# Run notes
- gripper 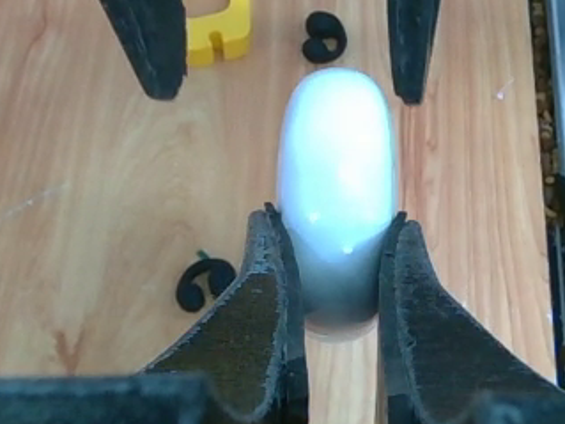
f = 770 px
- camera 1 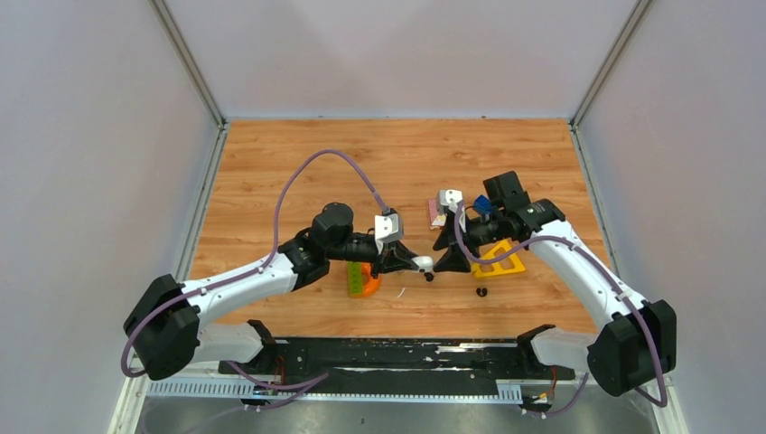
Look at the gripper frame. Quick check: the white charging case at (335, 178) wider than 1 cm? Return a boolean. True
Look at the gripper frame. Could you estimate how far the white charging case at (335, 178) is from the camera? 13.8 cm
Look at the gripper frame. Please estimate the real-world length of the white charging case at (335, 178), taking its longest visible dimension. 5.1 cm
